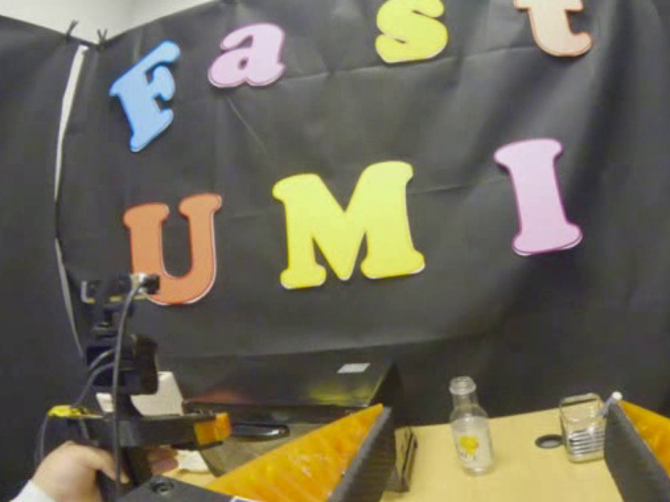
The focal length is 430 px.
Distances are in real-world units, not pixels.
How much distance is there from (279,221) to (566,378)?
87.1 cm

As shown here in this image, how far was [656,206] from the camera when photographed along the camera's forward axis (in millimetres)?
824

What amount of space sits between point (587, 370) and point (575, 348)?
3.08 inches

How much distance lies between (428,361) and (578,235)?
0.521 metres

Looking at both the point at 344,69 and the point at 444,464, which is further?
the point at 344,69

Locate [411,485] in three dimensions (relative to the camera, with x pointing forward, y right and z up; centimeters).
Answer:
(66.5, 10.0, -48.9)

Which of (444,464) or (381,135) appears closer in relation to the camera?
(444,464)

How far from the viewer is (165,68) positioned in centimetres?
120.9

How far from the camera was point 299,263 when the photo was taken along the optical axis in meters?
1.088

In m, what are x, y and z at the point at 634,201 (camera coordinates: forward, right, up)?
(0.855, 0.739, 0.147)

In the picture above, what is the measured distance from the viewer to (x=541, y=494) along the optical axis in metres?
0.513

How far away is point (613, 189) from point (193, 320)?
3.925 feet

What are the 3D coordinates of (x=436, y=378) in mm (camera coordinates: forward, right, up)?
(988, 236, -362)

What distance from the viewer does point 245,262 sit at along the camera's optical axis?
111.3 cm

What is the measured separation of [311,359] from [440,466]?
1.440ft

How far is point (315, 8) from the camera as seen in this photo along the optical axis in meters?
1.127

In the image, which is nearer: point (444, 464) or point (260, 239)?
point (444, 464)

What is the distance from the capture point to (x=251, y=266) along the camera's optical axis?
1.110 m

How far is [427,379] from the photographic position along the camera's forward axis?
3.258 ft

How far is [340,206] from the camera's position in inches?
42.58

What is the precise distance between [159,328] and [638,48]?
1648mm
